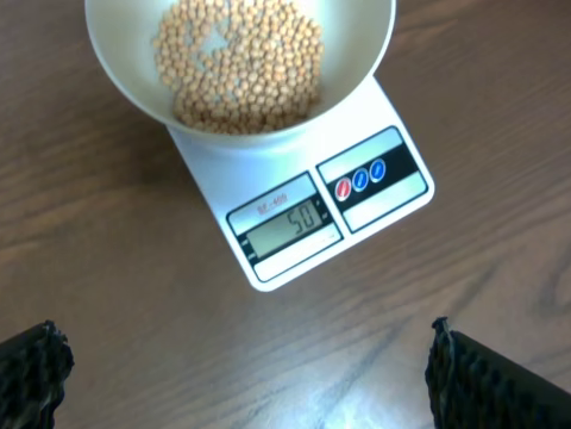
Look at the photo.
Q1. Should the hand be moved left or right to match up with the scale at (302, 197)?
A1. Right

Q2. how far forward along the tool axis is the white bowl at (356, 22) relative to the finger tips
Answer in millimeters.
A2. 206 millimeters

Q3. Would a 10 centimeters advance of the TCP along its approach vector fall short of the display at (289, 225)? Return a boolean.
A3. True

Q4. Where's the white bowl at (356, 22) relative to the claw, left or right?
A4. Right

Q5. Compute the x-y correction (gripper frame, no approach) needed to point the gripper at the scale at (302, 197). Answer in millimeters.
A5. Right 36 millimeters; down 37 millimeters

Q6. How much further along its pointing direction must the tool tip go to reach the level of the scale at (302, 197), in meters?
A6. 0.180 meters

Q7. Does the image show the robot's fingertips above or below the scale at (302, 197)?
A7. Below

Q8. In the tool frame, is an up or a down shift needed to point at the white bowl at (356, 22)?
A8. Up

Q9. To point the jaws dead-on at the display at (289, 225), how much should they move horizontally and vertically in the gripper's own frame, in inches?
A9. Right 1.0 inches; down 2.1 inches

